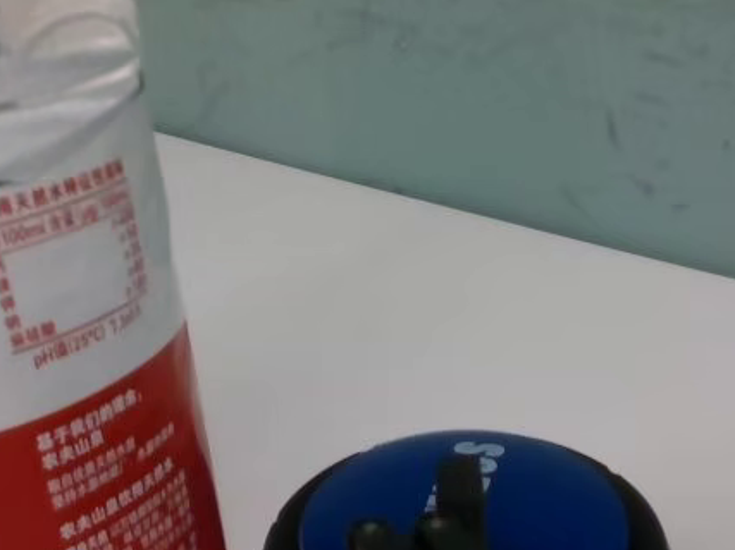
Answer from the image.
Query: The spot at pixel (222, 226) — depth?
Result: 47.2 cm or so.
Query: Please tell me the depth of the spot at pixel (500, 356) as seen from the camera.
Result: 33.7 cm.
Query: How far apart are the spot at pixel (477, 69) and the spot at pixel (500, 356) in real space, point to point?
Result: My estimate is 15.2 cm.
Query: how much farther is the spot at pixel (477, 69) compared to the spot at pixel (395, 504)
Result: Depth difference is 23.7 cm.
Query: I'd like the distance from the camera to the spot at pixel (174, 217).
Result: Depth: 48.7 cm.
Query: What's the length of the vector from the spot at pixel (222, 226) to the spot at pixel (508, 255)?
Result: It comes to 13.4 cm.
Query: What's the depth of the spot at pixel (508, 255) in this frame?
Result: Maybe 41.6 cm.
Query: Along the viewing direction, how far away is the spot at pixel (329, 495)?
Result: Estimated at 20.9 cm.
